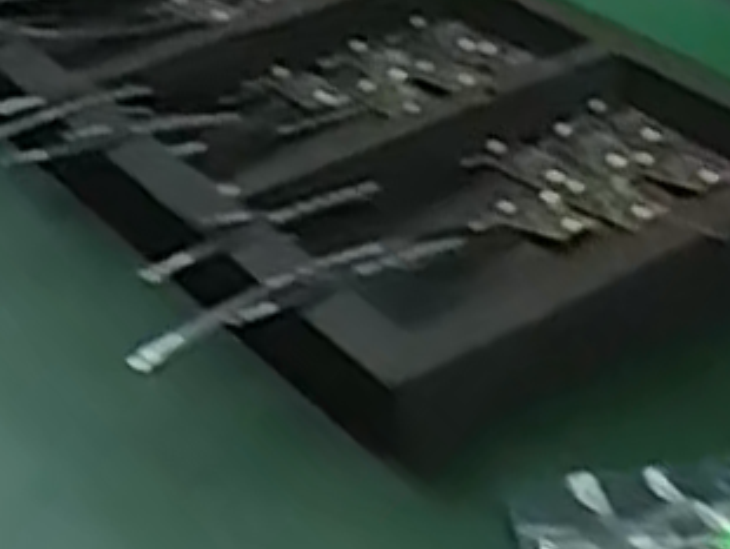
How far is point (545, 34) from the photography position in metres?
0.755

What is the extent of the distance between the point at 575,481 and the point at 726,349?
0.124m

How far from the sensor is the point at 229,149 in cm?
63.2

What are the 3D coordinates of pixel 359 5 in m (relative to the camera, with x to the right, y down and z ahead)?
(-0.002, -0.126, 0.757)

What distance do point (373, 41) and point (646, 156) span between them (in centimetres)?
16.2

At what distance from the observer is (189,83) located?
0.698 metres

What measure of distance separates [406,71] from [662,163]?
0.137 m

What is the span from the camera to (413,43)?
73.2 centimetres

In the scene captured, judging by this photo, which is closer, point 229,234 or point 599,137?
point 229,234

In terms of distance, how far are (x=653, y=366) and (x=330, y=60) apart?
0.812ft

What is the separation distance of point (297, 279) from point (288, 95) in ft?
0.633

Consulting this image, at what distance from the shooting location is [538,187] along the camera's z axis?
0.617 meters

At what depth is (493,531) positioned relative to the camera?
46.0cm

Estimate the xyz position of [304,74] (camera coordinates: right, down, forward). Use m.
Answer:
(-0.027, -0.090, 0.726)

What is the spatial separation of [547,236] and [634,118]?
0.100 m

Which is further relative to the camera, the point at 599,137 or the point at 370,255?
the point at 599,137

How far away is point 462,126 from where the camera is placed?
62.8 centimetres

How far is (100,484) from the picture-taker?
48.5 cm

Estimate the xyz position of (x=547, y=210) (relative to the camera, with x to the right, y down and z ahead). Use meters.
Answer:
(0.068, -0.024, 0.597)

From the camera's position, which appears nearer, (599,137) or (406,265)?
(406,265)

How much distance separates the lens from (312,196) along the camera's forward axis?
59.4 centimetres
